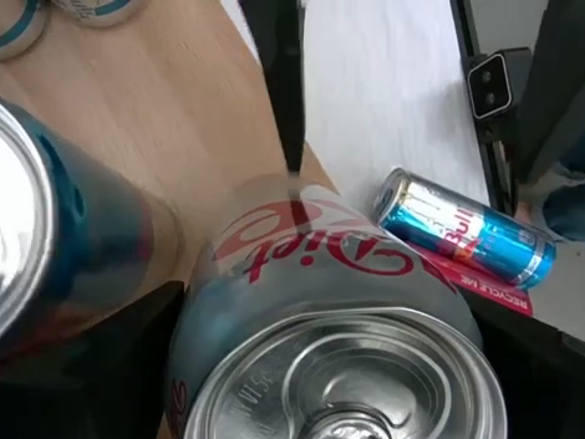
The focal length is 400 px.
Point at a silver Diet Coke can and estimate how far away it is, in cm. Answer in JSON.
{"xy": [335, 348], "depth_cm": 6.4}
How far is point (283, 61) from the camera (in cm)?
11.3
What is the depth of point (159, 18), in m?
0.202
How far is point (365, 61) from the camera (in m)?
0.356
